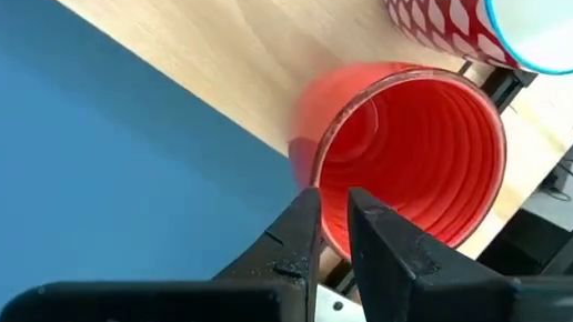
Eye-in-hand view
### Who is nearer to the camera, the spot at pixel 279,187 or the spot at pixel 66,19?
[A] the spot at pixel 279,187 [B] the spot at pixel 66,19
B

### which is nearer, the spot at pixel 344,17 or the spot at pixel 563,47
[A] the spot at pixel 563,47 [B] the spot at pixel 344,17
A

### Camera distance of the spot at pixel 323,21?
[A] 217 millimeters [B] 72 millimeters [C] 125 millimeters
A

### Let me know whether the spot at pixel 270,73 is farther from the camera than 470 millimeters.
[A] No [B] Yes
A

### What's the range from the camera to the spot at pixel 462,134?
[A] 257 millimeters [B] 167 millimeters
B

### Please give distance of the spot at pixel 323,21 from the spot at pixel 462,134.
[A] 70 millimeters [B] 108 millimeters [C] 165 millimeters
B

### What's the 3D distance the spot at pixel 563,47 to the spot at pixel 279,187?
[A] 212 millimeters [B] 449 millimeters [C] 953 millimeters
A

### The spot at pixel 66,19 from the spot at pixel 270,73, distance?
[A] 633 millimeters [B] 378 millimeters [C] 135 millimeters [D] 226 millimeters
C

